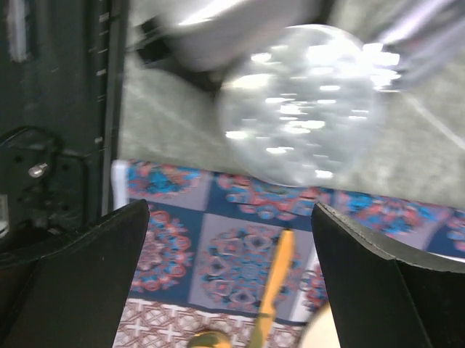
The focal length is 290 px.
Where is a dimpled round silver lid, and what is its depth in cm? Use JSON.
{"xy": [299, 108], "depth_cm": 14.8}
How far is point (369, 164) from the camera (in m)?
0.266
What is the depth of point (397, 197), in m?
0.277
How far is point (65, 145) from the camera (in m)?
0.252
